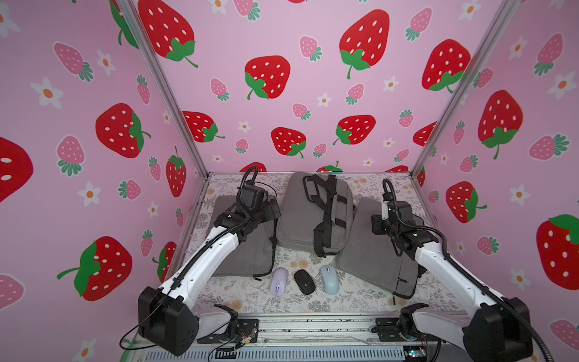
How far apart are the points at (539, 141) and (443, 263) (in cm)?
46.7
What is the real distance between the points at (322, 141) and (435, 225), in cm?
69.3
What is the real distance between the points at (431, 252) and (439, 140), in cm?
75.5
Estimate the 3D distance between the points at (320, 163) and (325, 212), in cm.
33.6
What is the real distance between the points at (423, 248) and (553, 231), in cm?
36.6
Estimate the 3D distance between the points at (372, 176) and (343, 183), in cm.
21.2
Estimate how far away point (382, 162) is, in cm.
122.2
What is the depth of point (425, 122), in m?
1.041
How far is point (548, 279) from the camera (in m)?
0.593
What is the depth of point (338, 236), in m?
0.935
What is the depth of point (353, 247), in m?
0.911
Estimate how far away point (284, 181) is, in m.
1.204
